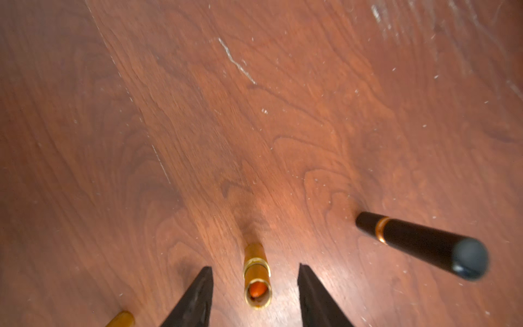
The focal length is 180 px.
<question>how far left right up down to get on the upright gold metal lipstick tube seen at x=256, y=278</question>
<answer>Left: 1 mm / down: 19 mm</answer>
<question>How far away along the pointing direction is the upright gold metal lipstick tube seen at x=256, y=278 from the gripper fingertips?</question>
<answer>Roughly 9 mm</answer>
